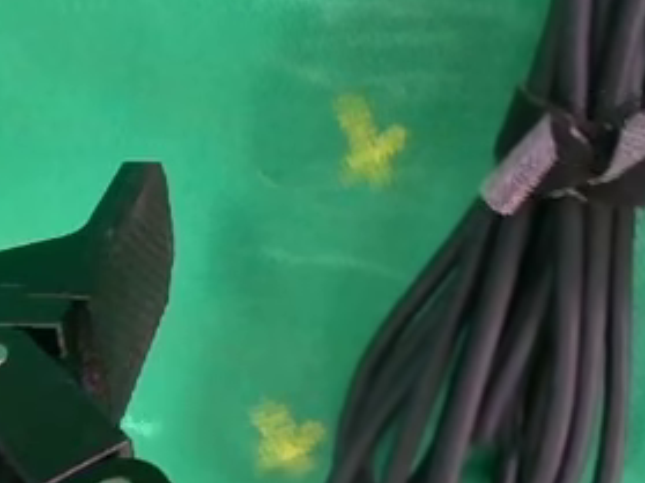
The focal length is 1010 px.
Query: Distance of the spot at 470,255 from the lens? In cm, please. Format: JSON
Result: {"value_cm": 17.2}
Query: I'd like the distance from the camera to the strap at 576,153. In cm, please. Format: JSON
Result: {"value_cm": 15.2}
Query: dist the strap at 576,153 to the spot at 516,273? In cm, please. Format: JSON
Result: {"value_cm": 2.6}
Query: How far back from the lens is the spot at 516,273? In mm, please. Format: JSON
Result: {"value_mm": 168}
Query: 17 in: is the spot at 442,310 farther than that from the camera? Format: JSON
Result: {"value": false}
